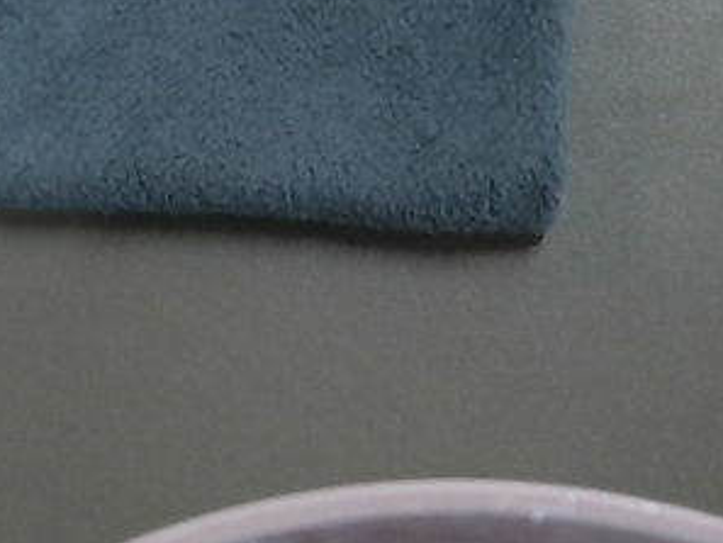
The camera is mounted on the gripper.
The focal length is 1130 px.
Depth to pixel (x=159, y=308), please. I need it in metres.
0.223 m
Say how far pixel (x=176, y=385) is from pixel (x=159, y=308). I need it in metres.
0.016 m
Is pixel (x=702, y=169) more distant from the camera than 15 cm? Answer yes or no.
yes
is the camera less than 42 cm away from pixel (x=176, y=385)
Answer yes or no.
yes
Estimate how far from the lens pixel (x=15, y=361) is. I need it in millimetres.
221 mm
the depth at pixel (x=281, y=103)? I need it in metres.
0.219 m
